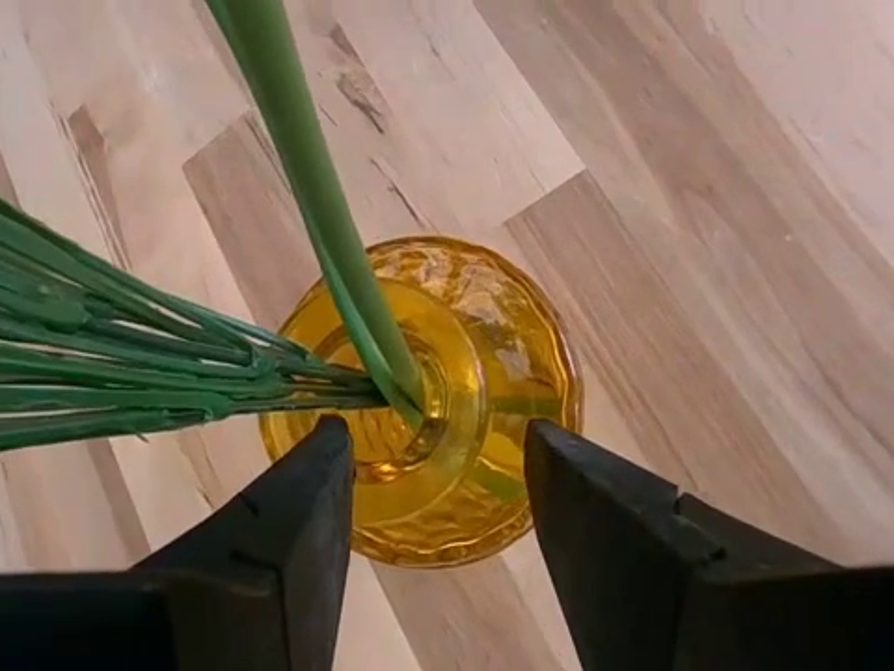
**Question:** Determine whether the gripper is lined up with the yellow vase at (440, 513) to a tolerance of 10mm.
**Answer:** no

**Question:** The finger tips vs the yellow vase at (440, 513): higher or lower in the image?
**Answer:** higher

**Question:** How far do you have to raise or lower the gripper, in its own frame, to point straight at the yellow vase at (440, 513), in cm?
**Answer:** down: 2.4

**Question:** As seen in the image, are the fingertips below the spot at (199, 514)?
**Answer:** no

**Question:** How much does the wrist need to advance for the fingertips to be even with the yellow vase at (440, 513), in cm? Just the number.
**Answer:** 1.0

